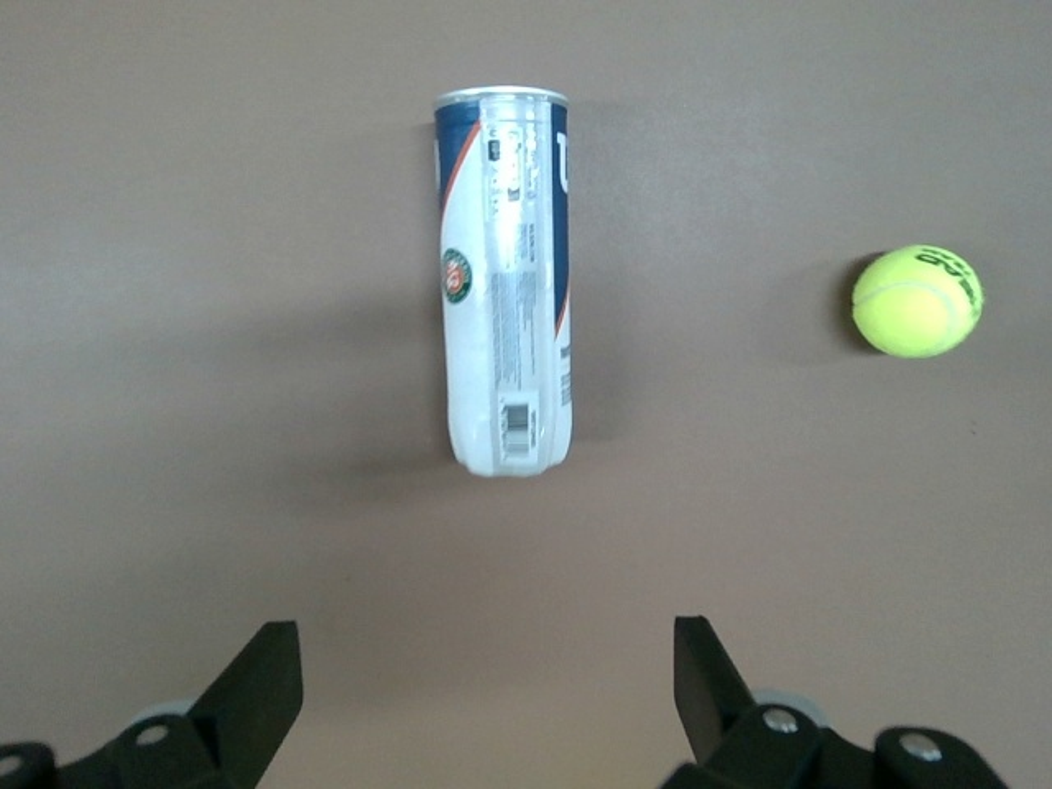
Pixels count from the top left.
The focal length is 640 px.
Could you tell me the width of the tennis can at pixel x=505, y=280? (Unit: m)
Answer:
Maybe 0.07 metres.
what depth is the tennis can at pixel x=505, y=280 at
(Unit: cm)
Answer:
That's 34 centimetres.
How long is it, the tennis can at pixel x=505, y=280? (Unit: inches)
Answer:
8 inches.
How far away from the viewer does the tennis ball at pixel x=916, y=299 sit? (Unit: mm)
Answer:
359 millimetres, roughly.
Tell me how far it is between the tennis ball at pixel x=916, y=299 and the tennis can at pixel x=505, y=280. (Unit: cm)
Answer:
Somewhere around 23 centimetres.
